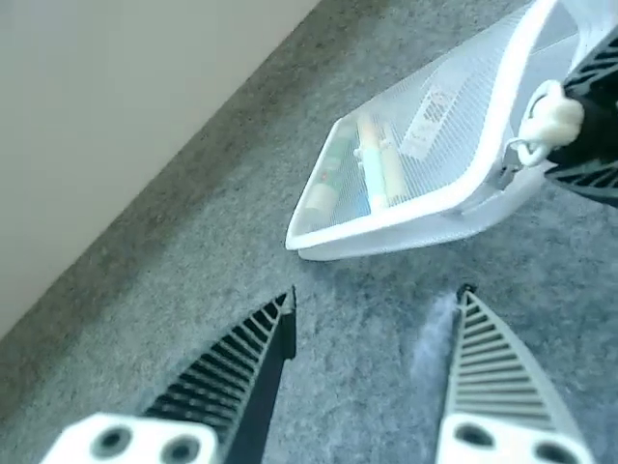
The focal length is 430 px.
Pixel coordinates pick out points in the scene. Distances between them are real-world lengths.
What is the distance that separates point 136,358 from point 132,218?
165mm

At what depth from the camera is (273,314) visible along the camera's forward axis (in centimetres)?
11.9

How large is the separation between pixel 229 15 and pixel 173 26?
6.3 centimetres

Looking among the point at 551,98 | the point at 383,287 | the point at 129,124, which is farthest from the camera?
the point at 129,124

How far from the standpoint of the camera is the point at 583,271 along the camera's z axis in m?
0.237

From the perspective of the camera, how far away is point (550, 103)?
114mm

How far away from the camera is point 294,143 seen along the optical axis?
1.335ft

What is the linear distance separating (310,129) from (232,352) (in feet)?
1.083

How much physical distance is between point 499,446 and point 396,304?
20.9 centimetres

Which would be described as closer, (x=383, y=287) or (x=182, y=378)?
(x=182, y=378)

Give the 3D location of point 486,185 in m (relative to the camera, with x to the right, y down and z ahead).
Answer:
(0.066, -0.017, 0.161)

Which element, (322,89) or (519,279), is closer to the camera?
(519,279)

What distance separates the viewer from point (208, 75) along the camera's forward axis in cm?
47.9

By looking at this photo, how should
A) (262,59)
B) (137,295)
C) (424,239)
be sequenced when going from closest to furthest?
(424,239) < (137,295) < (262,59)

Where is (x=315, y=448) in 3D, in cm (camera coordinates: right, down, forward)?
(0.4, 12.8, 25.8)

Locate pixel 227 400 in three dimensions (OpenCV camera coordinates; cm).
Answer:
(-1.6, 3.4, 8.7)

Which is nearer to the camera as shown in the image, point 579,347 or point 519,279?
point 579,347

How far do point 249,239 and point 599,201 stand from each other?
0.948ft

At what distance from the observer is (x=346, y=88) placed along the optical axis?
412 mm

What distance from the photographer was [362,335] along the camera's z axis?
0.279 m

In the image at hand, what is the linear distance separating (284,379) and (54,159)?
0.316 metres

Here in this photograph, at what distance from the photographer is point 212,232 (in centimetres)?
39.8

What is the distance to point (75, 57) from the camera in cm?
39.9
